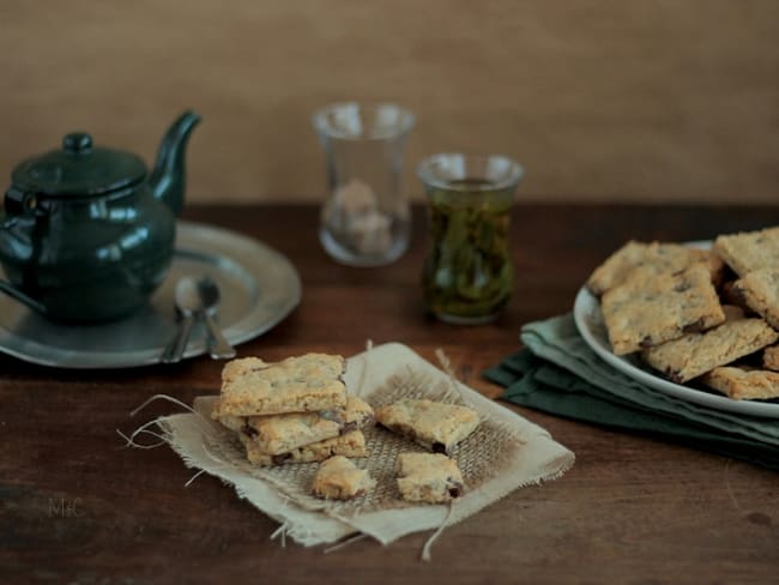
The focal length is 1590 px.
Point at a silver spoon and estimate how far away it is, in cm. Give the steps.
Position in the image: (185, 320)
Endpoints: (173, 362), (192, 278)
Size in the image = √((192 - 173)² + (362 - 278)²) = 86 px
Actual size ≈ 4.9 cm
Distance from the camera = focal length × actual size / size in the image = 1590 × 4.9 / 86 = 90.6 cm
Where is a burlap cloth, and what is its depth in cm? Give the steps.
Position in the image: (382, 508)
Endpoints: (188, 465), (569, 451)
Size in the image = √((569 - 188)² + (465 - 451)²) = 381 px
Actual size ≈ 18.3 cm
Distance from the camera = focal length × actual size / size in the image = 1590 × 18.3 / 381 = 76.4 cm
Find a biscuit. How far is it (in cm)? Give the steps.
Position in the image: (650, 263)
Endpoints: (592, 272), (716, 254)
Size in the image = √((716 - 592)² + (272 - 254)²) = 125 px
Actual size ≈ 6.9 cm
Distance from the camera = focal length × actual size / size in the image = 1590 × 6.9 / 125 = 87.8 cm
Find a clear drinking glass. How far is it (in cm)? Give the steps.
Position in the image: (469, 235)
Endpoints: (466, 323), (471, 156)
Size in the image = √((471 - 466)² + (323 - 156)²) = 167 px
Actual size ≈ 9.4 cm
Distance from the camera = focal length × actual size / size in the image = 1590 × 9.4 / 167 = 89.5 cm
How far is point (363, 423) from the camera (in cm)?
77.6
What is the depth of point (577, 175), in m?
1.148
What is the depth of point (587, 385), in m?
0.825
